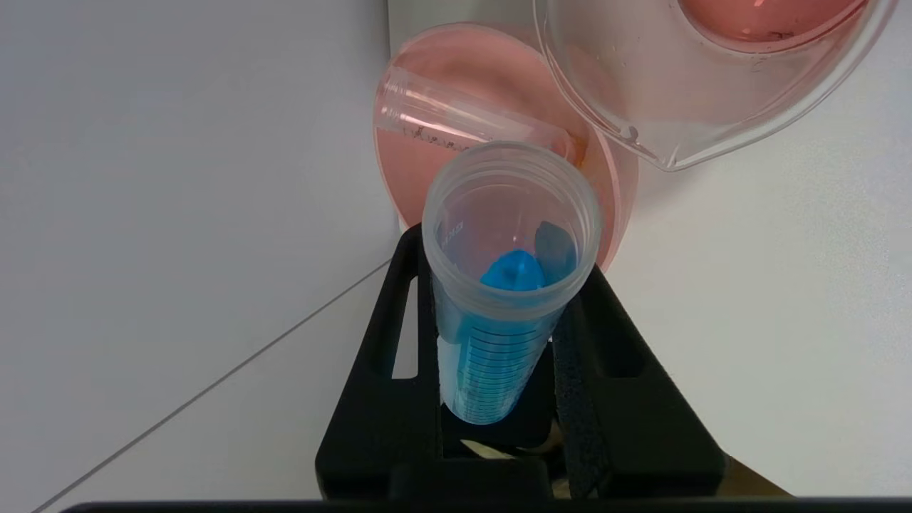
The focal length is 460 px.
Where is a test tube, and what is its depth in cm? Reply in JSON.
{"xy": [429, 111], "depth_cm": 22.7}
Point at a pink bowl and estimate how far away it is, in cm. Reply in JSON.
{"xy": [467, 55], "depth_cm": 23.9}
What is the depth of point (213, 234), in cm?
28.5
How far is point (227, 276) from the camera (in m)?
0.308
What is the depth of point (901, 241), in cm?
19.7
